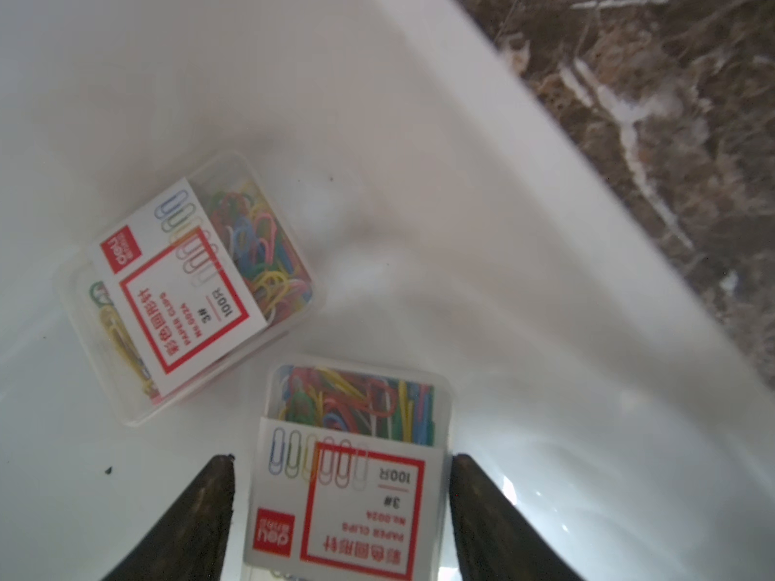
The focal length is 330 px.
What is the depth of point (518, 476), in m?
0.102
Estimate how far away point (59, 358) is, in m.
0.119
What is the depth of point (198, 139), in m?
0.122
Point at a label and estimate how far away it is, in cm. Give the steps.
Position in the image: (183, 299)
Endpoints: (132, 214), (215, 361)
Span in pixels = √((215 - 132)² + (361 - 214)²) = 169 px
Physical span ≈ 4.7 cm
Distance from the camera = focal length × physical span / span in pixels = 330 × 4.7 / 169 = 9.2 cm
